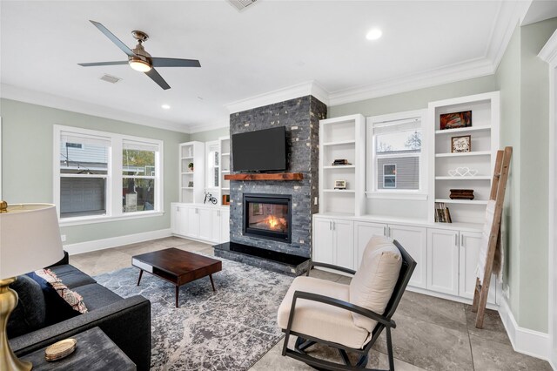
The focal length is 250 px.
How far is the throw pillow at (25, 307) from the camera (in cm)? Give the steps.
Edge pixels: (25, 274), (20, 335)
True span ≈ 32.3 cm
Apparent span = √((25 − 20)² + (335 − 274)²) = 61 px
Depth = focal length × true span ÷ apparent span = 250 × 32.3 ÷ 61 = 132.4 cm
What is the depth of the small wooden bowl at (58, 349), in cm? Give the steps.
Edge pixels: (44, 355), (77, 342)
True span ≈ 15.9 cm
Apparent span = √((77 − 44)² + (355 − 342)²) = 35 px
Depth = focal length × true span ÷ apparent span = 250 × 15.9 ÷ 35 = 113.6 cm
